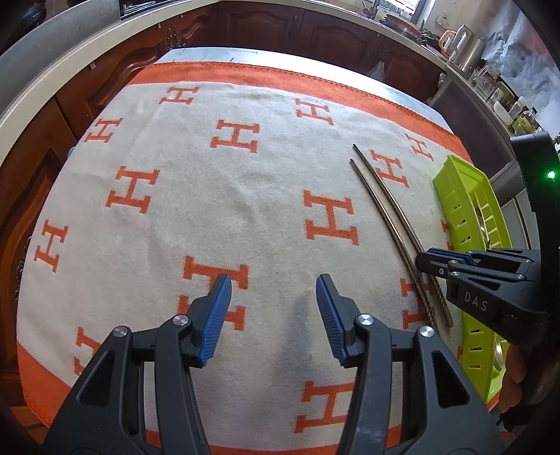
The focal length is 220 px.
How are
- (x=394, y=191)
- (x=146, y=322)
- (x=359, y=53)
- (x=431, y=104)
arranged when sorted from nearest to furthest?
(x=146, y=322)
(x=394, y=191)
(x=359, y=53)
(x=431, y=104)

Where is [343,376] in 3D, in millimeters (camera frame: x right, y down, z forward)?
(50, 113, 120)

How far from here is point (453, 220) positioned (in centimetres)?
19.1

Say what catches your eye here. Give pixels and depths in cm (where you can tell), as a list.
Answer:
- green tray (455,195): 18.9 cm
- kettle (465,46)

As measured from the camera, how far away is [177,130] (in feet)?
0.645

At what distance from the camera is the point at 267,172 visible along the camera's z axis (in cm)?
18.7

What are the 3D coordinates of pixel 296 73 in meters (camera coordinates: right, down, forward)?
(0.036, -0.239, 0.292)

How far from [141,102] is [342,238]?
29.3 centimetres

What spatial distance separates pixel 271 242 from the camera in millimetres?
159

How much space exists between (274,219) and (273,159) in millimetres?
63

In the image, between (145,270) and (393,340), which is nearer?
(393,340)

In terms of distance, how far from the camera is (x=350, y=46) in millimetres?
668

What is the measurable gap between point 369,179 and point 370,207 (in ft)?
0.114

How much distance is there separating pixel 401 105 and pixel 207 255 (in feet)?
1.427

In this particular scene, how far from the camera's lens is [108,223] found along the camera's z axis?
0.141 m

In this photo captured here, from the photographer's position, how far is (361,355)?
6.4 cm

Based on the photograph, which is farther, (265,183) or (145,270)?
(265,183)

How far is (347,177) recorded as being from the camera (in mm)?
201
